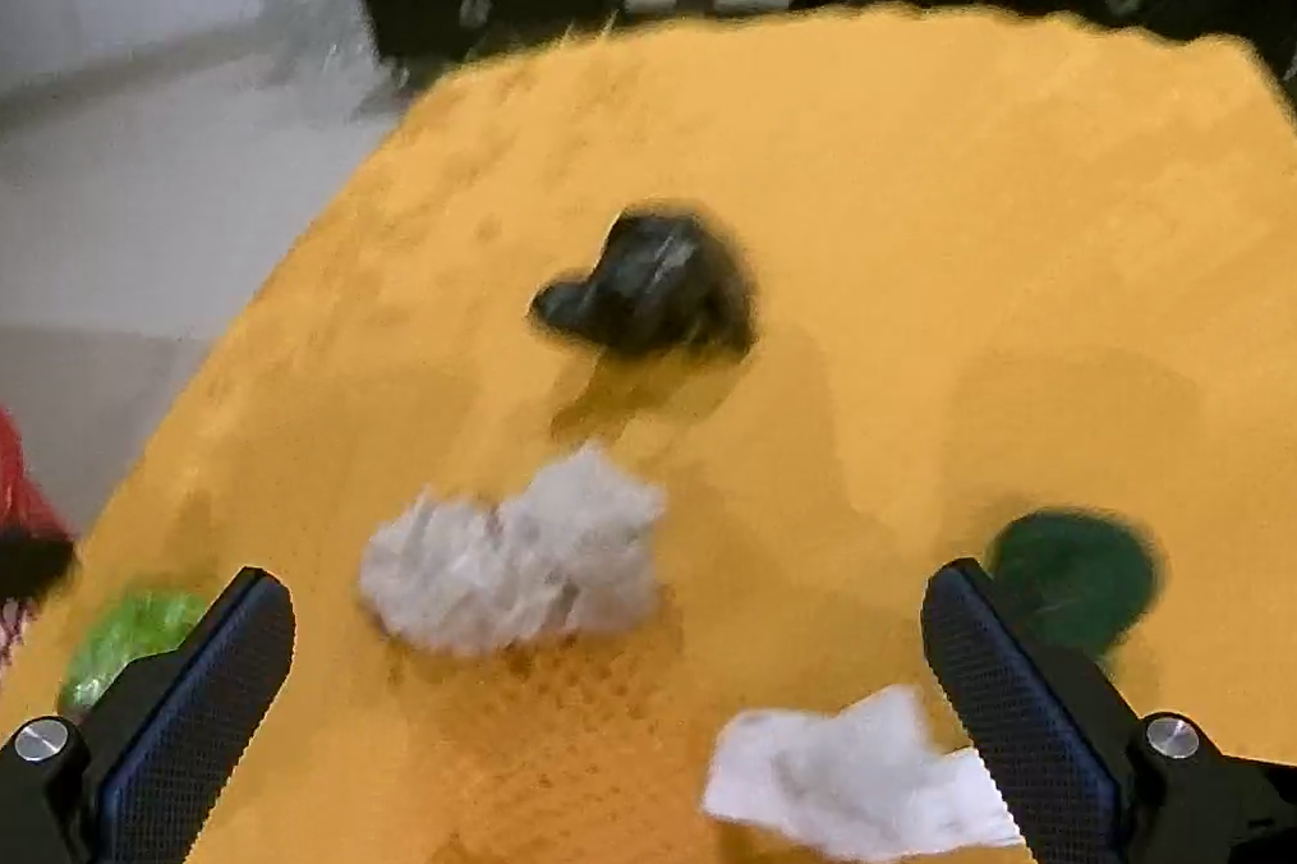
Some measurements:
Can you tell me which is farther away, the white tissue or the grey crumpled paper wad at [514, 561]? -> The grey crumpled paper wad.
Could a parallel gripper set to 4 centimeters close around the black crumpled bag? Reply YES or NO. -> NO.
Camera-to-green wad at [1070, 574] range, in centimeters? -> 16.5 centimeters.
